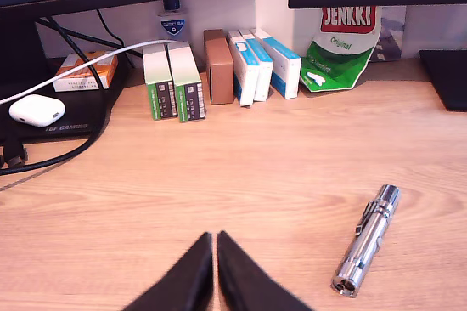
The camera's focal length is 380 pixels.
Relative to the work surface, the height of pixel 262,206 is 0 inches.
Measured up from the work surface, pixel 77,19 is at 3 inches.
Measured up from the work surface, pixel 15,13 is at 5 inches.
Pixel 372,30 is 3 inches above the work surface.
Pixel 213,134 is 0 inches above the work surface.
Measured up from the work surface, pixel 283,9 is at 3 inches.
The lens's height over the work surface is 9 inches.
